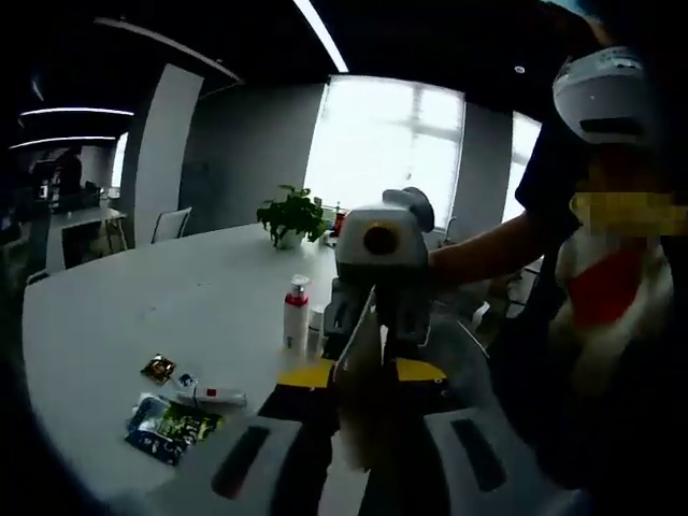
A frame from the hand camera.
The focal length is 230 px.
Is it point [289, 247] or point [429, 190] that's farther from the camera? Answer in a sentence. In this photo, of point [289, 247] and point [429, 190], the more distant one is point [429, 190].
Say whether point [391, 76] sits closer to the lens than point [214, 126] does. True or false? True
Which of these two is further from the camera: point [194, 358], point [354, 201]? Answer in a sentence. Of point [194, 358] and point [354, 201], the camera is farther from point [354, 201].
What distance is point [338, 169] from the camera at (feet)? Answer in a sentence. The camera sees point [338, 169] at a depth of 8.5 feet.
